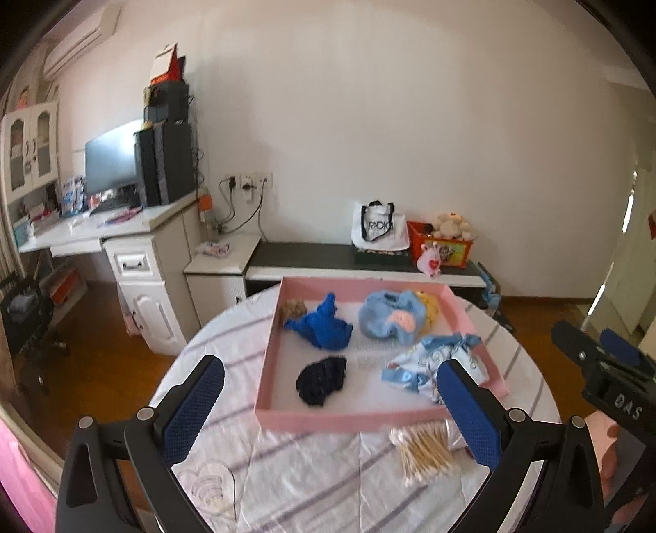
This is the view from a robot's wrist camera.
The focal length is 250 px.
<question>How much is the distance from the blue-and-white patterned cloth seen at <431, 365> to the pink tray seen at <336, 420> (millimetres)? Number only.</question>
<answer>133</answer>
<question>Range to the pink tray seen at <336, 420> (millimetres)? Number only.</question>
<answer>250</answer>
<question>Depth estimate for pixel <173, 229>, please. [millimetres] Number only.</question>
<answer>969</answer>
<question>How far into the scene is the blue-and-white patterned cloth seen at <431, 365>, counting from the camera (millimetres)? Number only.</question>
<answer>294</answer>
